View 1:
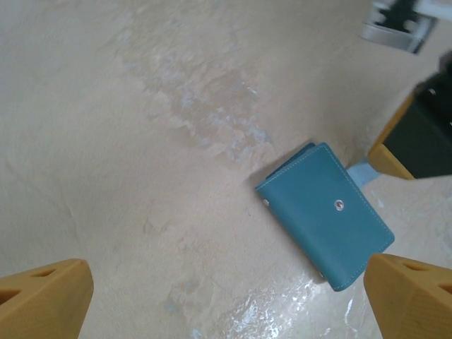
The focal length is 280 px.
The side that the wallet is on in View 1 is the right.
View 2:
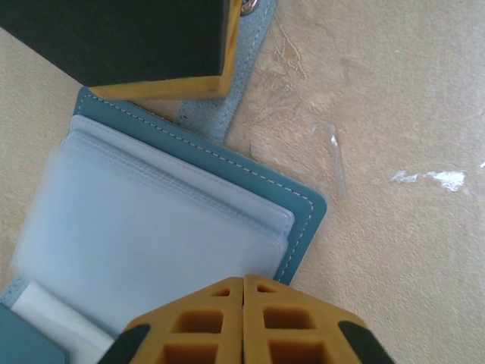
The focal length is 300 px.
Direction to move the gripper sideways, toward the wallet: left.
